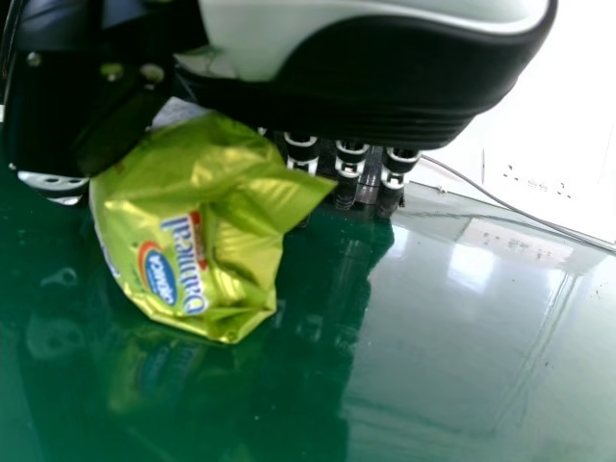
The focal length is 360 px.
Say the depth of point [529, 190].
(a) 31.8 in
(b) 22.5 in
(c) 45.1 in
b
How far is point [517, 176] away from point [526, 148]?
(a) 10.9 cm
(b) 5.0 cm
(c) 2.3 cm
b
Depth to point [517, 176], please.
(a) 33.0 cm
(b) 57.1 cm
b
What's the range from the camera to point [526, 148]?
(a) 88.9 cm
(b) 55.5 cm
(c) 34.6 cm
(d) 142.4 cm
b
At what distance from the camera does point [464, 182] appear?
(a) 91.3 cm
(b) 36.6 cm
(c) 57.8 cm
c
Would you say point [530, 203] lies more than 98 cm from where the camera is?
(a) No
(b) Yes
a
